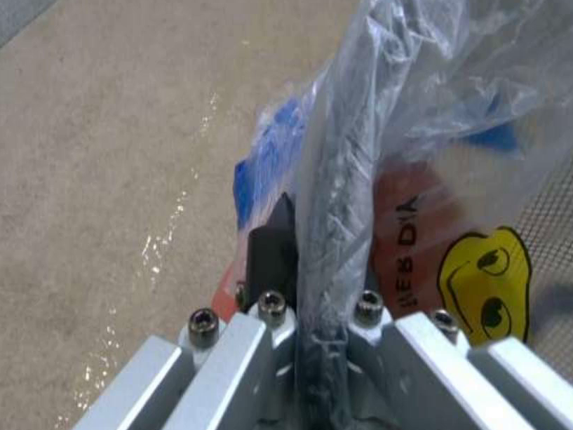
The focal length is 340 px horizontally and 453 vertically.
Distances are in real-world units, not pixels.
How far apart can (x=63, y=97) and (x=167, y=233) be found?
363 mm

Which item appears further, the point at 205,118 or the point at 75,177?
the point at 205,118

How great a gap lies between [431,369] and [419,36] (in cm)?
7.8

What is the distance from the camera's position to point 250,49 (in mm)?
755

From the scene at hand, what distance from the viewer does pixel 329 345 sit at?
0.309 ft

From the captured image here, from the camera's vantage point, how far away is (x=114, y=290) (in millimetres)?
427

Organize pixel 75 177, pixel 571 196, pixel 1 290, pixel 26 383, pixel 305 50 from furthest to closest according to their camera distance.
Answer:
pixel 305 50
pixel 75 177
pixel 1 290
pixel 26 383
pixel 571 196

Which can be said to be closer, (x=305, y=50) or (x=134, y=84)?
(x=134, y=84)

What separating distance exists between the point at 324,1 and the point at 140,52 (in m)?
0.468

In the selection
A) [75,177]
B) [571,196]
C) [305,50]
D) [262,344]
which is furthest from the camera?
[305,50]

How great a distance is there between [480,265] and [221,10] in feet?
2.647

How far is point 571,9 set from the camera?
0.136 meters

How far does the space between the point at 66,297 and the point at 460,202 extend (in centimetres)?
44.6

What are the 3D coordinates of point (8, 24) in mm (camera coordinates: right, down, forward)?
(-672, -346, 785)

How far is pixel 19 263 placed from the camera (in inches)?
17.29

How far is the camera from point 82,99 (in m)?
0.635

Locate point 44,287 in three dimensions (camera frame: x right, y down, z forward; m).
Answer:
(-0.314, 0.070, 0.423)

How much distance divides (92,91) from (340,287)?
2.327 ft

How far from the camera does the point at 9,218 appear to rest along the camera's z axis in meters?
0.477

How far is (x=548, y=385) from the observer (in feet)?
0.233

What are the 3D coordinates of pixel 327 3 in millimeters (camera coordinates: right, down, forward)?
(104, -406, 884)

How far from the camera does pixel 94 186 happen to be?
51.9 cm

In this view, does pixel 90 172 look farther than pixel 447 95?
Yes
